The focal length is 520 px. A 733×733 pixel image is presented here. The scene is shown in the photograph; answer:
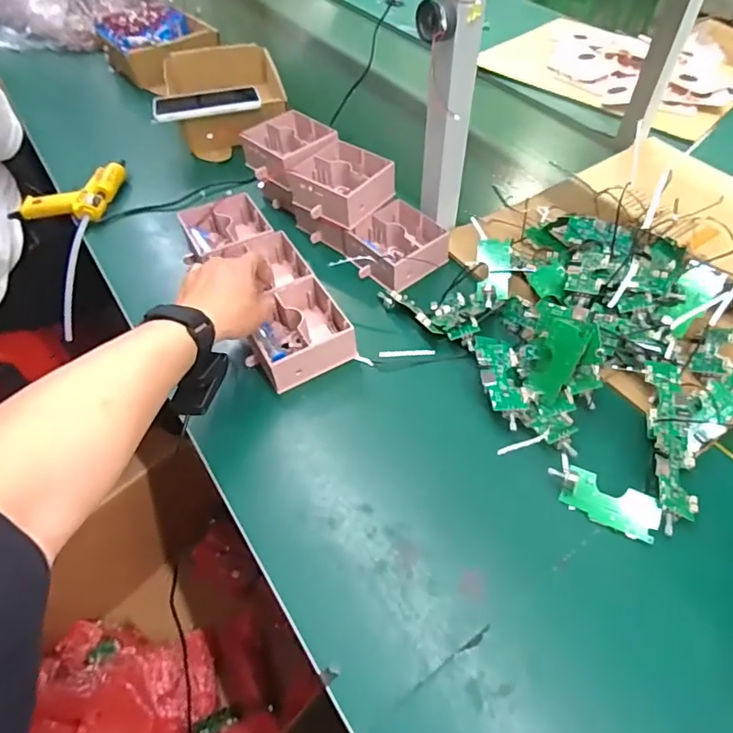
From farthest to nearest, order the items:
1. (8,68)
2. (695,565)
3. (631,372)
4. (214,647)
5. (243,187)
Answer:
(8,68) → (214,647) → (243,187) → (631,372) → (695,565)

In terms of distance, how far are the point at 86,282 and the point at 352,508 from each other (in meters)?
0.544

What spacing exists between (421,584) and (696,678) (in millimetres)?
222

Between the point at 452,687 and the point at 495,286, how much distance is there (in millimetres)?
416

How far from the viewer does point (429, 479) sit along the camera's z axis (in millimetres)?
531

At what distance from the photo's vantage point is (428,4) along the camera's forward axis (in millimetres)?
510

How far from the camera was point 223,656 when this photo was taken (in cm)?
104.7

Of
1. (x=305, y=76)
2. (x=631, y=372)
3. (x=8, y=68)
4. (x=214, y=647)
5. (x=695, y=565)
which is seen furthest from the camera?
(x=305, y=76)

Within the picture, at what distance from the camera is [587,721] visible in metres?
0.388

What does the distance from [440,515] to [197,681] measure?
74.6 cm

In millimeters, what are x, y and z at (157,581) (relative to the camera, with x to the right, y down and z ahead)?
(-459, 476, 1192)

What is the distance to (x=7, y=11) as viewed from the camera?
3.973 ft

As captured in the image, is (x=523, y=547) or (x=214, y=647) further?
(x=214, y=647)

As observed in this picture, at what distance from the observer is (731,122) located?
1.182 metres

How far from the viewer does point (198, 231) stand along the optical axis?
71.2 centimetres

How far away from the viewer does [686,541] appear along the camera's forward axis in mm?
454

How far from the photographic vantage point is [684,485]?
1.570 feet

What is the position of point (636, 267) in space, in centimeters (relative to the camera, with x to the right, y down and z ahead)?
(31.2, -11.4, 58.0)

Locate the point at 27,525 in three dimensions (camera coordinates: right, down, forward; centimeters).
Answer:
(-19.5, 9.1, 31.3)

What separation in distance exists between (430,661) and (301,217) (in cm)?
55.8

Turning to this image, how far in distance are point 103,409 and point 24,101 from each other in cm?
117.5

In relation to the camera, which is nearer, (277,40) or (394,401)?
(394,401)
